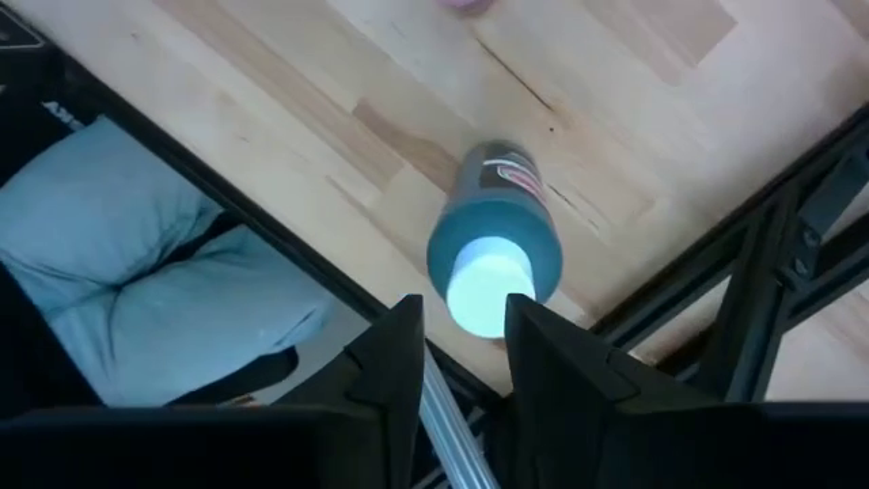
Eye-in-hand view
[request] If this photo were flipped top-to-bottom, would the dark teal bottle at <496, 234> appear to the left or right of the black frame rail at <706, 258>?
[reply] left
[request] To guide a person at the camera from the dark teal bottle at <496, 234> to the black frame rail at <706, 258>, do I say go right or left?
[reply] right
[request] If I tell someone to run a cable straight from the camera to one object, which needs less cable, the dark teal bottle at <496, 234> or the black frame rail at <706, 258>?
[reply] the dark teal bottle
